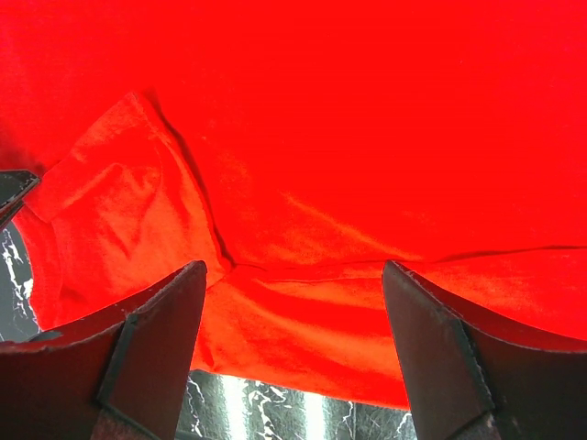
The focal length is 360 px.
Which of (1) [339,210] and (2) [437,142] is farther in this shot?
(1) [339,210]

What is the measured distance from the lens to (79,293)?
34.7cm

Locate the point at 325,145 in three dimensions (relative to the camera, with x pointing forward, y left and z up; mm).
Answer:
(234, -18, 51)

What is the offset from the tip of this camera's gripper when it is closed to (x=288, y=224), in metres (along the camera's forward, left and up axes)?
(0.110, 0.005, 0.019)

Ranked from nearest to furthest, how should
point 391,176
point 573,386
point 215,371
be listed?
point 573,386
point 391,176
point 215,371

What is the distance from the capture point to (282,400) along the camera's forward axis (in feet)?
1.03

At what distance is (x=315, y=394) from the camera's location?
30.1cm

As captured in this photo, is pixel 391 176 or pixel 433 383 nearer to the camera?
pixel 433 383

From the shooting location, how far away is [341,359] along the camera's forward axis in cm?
27.8

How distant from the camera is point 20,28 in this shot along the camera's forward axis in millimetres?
282

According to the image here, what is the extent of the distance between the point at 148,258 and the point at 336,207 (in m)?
0.17

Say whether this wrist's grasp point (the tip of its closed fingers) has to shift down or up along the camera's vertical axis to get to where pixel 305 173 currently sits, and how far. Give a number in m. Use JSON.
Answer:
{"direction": "up", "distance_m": 0.053}

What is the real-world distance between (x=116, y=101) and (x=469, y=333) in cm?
28.5

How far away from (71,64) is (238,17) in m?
0.14

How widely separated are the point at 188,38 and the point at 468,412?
258 mm

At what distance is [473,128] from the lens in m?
0.20

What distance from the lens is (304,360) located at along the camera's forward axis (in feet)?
0.95

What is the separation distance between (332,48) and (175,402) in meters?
0.20

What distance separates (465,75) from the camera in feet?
0.65

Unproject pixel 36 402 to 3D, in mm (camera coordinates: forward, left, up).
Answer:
(56, 41, -28)

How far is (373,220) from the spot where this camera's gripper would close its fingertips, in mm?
107

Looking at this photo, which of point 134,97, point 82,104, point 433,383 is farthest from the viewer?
point 82,104

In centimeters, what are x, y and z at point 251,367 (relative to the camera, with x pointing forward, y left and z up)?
(30.7, 3.9, -12.3)

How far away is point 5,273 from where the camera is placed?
1.266 feet

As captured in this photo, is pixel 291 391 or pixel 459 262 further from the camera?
pixel 291 391

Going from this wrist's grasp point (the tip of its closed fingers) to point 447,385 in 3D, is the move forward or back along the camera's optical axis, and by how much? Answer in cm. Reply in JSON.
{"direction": "back", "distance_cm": 6.2}

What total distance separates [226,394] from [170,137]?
23.7 cm
